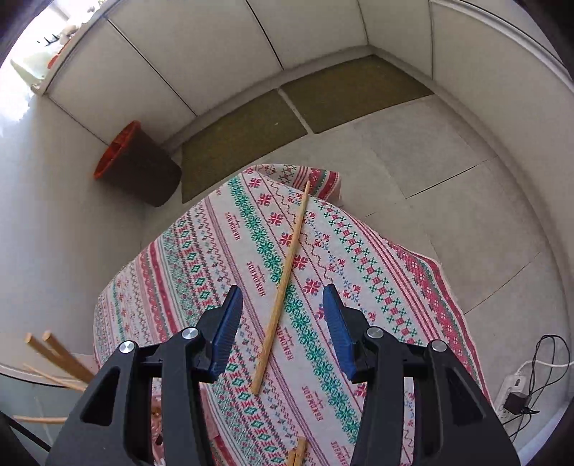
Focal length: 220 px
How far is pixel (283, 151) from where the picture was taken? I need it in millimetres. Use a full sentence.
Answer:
Looking through the camera, pixel (283, 151) is about 649mm away.
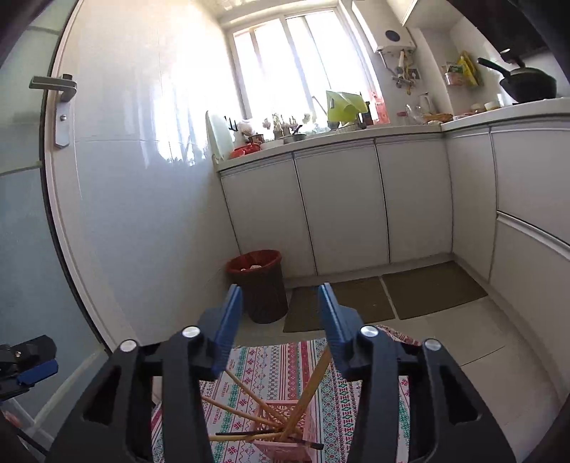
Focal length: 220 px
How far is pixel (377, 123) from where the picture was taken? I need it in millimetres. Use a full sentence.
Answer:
Looking through the camera, pixel (377, 123) is about 1356mm away.
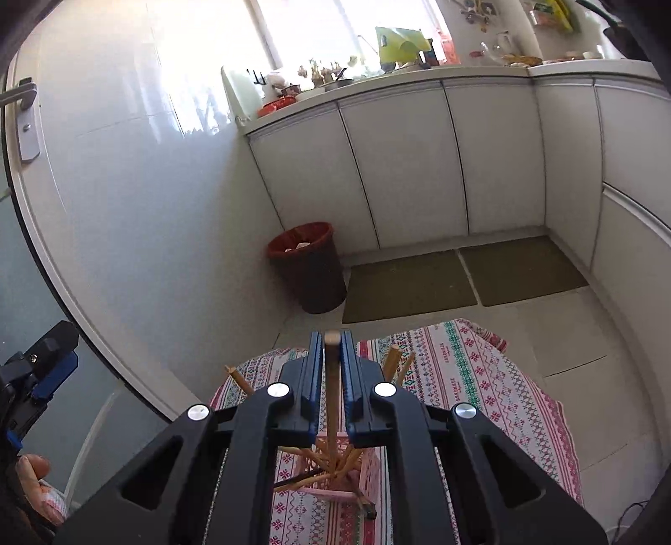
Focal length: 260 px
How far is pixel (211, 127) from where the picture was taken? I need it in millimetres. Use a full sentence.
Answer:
Looking through the camera, pixel (211, 127) is about 733mm away.
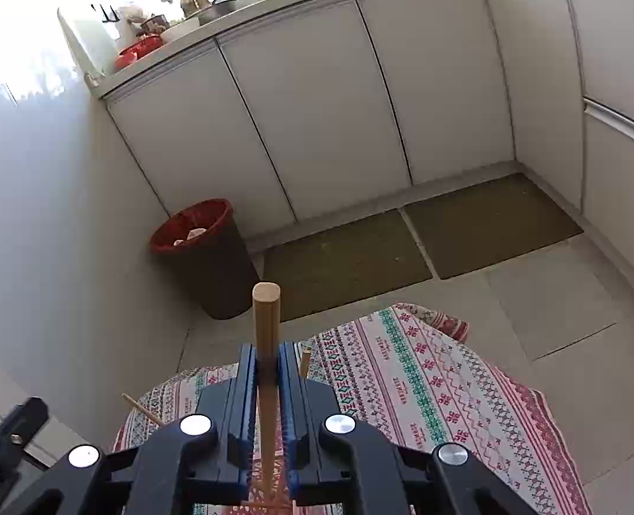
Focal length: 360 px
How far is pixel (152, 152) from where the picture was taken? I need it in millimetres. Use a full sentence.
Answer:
Looking through the camera, pixel (152, 152) is about 1024mm away.
